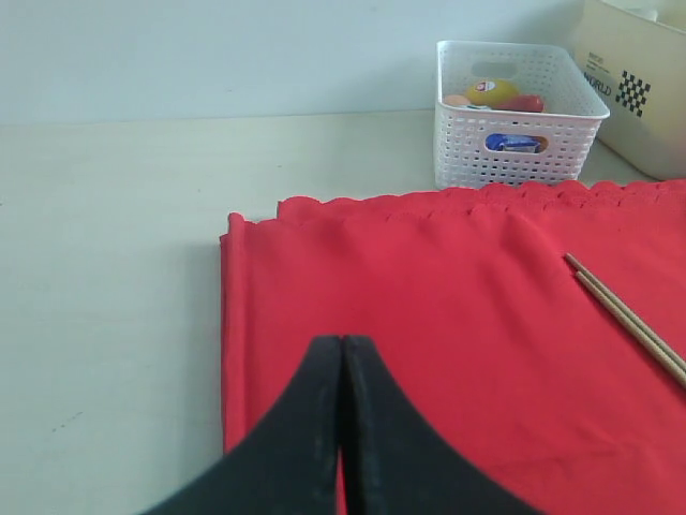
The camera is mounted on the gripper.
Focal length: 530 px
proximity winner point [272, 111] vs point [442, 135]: point [442, 135]
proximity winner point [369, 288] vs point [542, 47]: point [369, 288]
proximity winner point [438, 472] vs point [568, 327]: point [438, 472]
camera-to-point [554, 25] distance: 64 cm
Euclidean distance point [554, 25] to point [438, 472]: 68 cm
